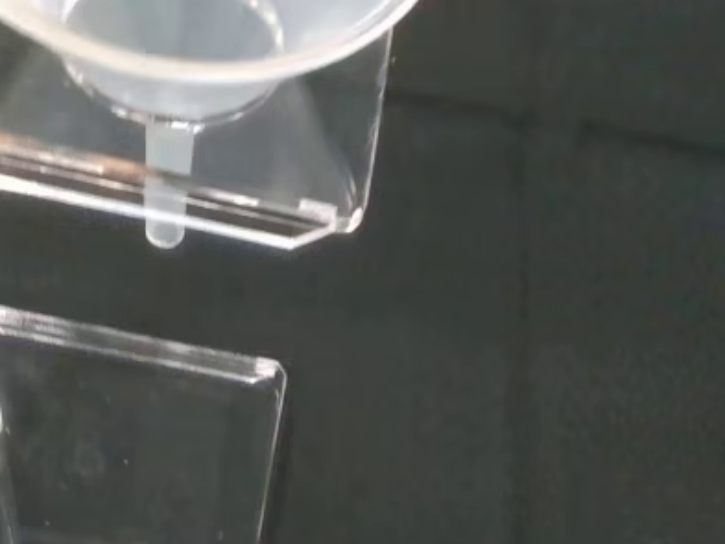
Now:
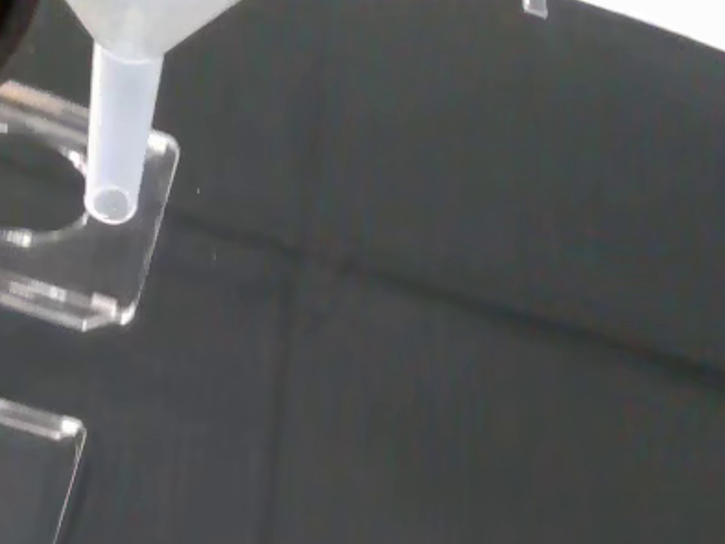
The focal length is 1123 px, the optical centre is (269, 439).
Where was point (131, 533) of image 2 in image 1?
[354, 497]
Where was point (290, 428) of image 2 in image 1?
[538, 347]
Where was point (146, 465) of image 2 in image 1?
[363, 409]
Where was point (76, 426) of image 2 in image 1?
[274, 369]
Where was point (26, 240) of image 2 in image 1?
[203, 131]
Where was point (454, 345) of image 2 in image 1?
out of view
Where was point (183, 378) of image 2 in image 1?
[398, 296]
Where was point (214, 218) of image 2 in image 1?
[418, 90]
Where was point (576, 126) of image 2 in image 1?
out of view
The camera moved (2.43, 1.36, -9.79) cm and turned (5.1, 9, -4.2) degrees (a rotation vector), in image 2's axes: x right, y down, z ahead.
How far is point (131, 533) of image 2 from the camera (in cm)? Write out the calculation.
In image 1: (354, 497)
Lens distortion: small
With the camera's turn undone = (354, 497) rotated by (-5.1, -9, 4.2) degrees = (169, 598)
Parallax in y = 598 - 533 = 65 px
Pixels from centre = 598 - 439 = 159 px
Depth = (focal length * move down - pixels from centre * move ahead) / parallax = (1123 * 1.36 - 159 * (-9.79)) / 65 = (1527.28 - (-1556.61)) / 65 = 3083.89 / 65 = 47.4 cm
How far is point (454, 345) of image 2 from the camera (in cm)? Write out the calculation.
In image 1: out of view, so can't triangulate
Estimated depth ~ 60.9 cm
